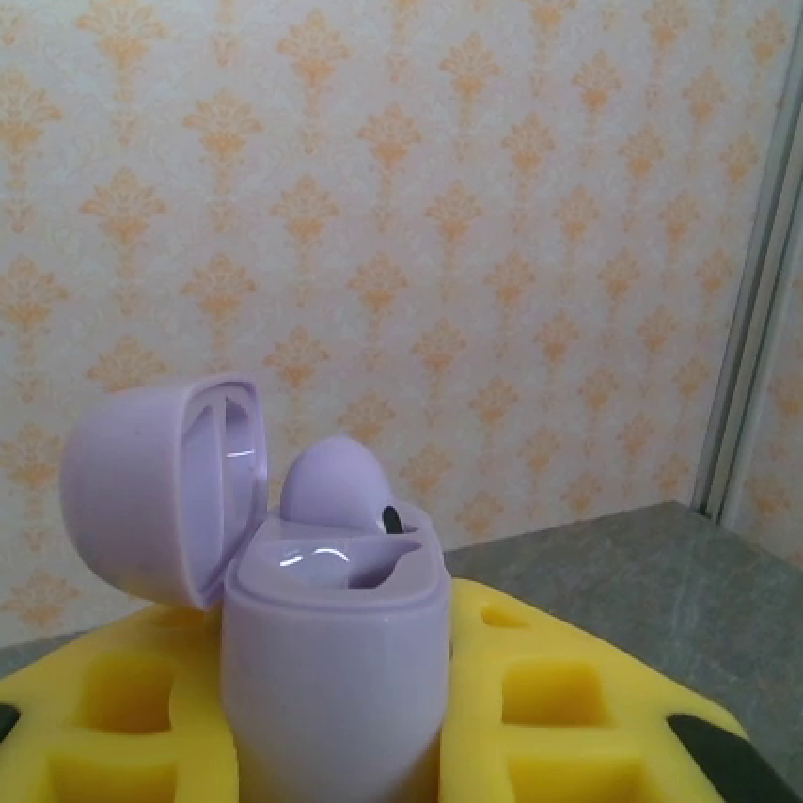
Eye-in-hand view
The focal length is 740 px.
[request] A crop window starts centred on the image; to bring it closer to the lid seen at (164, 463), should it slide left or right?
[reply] left
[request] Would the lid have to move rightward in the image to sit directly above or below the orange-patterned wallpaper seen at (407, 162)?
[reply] yes
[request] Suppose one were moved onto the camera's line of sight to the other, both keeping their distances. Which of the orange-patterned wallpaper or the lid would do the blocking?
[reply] the lid
